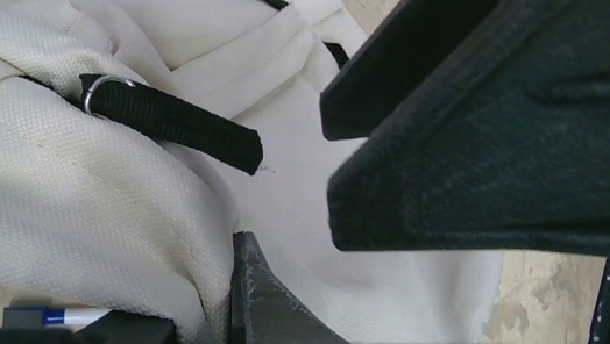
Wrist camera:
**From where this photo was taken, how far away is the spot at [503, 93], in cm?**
6.7 centimetres.

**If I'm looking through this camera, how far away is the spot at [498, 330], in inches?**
14.8 inches.

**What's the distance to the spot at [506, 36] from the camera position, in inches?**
2.5 inches.

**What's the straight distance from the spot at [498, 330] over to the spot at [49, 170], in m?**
0.356 metres.

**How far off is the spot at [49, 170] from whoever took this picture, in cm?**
9.8 centimetres.

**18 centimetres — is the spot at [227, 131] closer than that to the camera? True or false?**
True.

